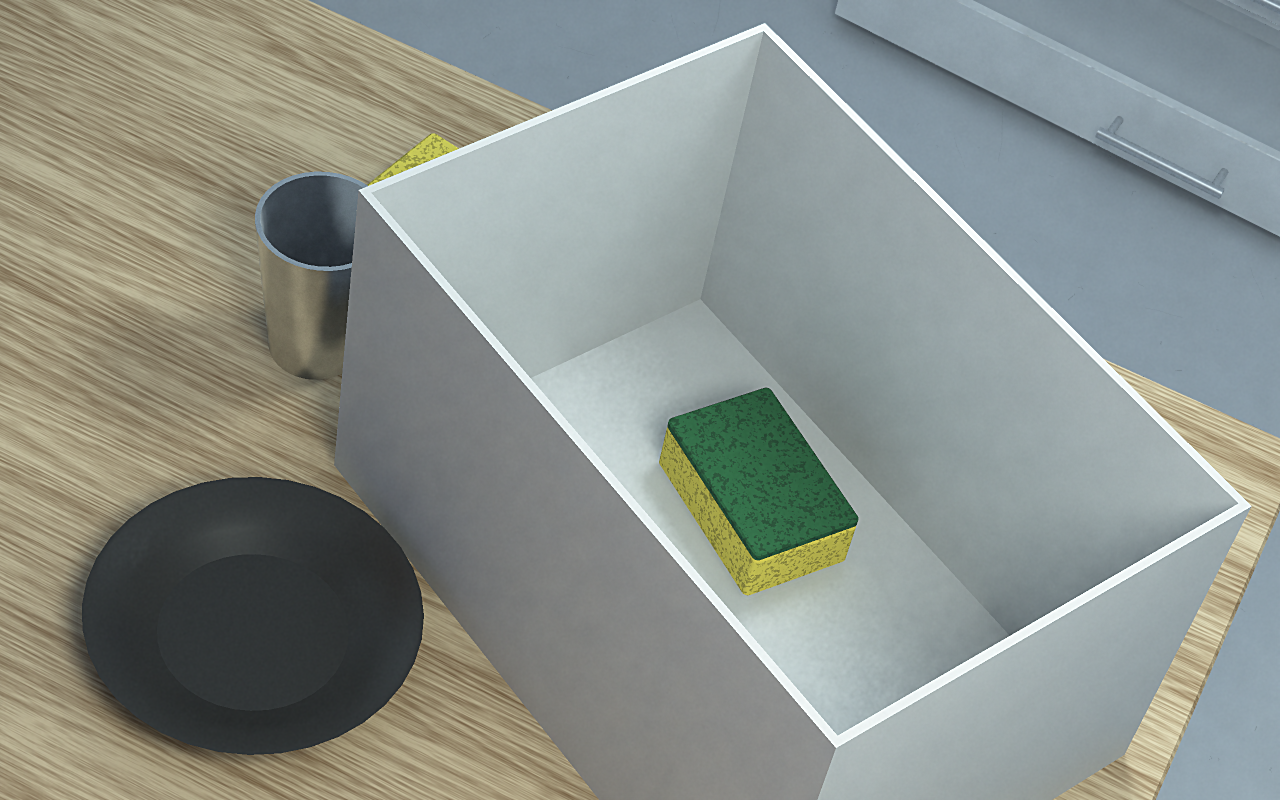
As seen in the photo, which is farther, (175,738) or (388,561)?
(388,561)

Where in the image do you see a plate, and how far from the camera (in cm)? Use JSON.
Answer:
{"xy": [252, 615], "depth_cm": 143.5}

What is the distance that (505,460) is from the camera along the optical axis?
132.9 centimetres

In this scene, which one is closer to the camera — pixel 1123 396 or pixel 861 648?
pixel 1123 396

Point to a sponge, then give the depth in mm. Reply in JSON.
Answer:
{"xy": [757, 490], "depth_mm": 1488}

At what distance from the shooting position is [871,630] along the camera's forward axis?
1487 mm

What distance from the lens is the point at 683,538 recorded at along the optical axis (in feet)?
4.952

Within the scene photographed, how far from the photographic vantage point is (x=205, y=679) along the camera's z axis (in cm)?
140.5

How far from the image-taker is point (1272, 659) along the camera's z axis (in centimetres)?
229.3

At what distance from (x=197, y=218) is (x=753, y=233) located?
33.5 centimetres

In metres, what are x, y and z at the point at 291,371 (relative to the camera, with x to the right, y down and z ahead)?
(-0.198, -0.016, 1.547)

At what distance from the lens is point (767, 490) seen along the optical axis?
4.885 ft

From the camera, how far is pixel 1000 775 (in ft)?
4.425

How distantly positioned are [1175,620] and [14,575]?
0.602m

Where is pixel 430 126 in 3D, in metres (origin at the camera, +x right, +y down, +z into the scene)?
(-0.131, -0.170, 1.693)

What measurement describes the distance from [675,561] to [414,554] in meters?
0.279

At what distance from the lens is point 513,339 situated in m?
1.527

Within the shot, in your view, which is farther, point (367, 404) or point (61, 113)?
point (61, 113)

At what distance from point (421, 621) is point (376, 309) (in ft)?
0.553
